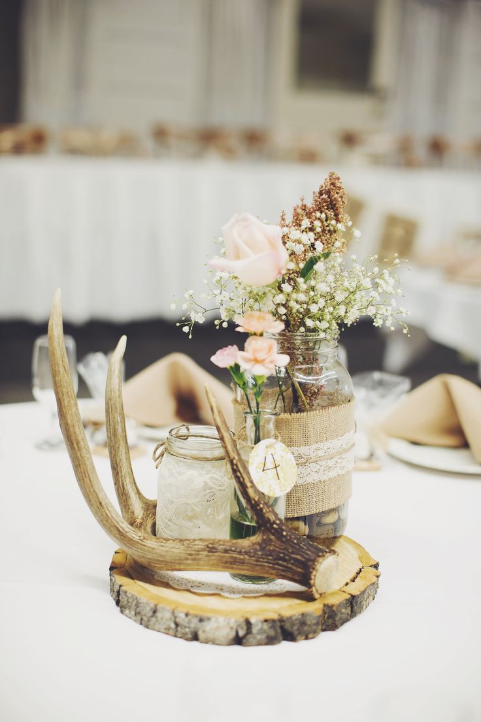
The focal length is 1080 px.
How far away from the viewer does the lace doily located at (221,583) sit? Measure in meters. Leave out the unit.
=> 0.872
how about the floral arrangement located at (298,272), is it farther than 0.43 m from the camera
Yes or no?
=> yes
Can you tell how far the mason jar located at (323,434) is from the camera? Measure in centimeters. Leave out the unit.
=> 90.6
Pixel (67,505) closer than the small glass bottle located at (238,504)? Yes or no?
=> no
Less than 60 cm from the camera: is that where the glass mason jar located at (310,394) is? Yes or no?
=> no
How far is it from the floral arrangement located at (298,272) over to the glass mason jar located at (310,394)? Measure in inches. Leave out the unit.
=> 4.2
